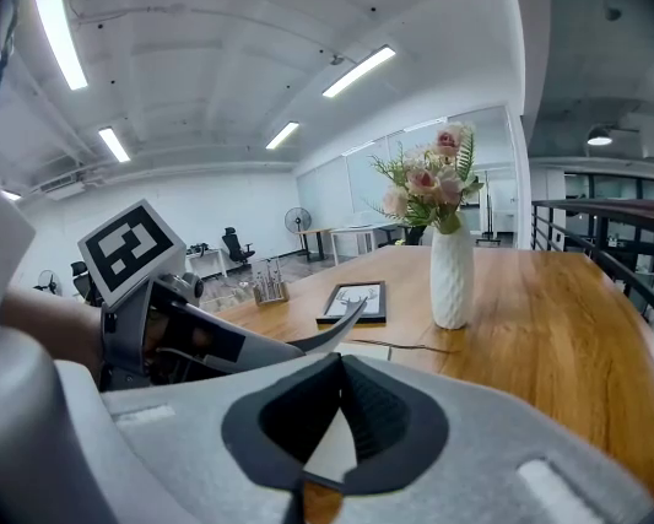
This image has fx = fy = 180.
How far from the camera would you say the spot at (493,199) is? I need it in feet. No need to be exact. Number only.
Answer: 9
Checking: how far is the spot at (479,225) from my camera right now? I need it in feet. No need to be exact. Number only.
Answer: 11
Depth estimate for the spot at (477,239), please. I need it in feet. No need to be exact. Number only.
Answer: 11
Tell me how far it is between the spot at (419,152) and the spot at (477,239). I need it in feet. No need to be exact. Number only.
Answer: 15
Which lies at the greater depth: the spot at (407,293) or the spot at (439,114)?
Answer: spot at (439,114)
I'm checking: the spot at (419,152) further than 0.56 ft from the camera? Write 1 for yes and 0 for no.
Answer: 1
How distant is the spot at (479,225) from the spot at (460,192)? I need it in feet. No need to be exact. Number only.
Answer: 16
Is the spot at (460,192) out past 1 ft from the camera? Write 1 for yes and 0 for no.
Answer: 0
